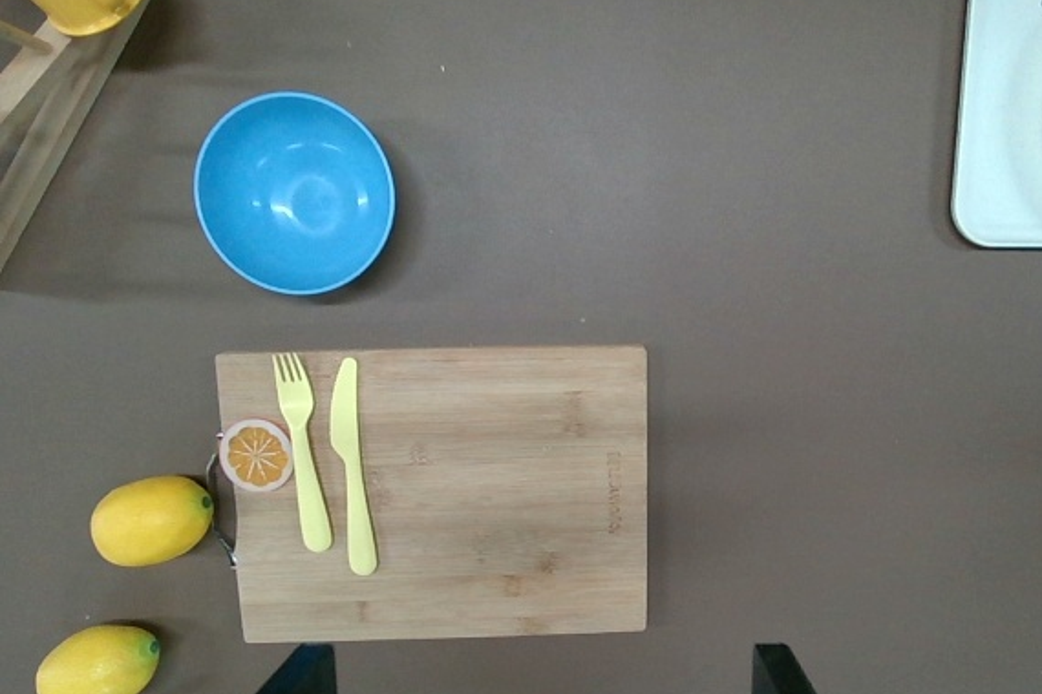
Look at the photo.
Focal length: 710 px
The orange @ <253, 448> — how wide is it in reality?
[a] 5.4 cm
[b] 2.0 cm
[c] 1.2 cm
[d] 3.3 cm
[a]

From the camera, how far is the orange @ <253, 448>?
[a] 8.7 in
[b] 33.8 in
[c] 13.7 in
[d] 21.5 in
[d]

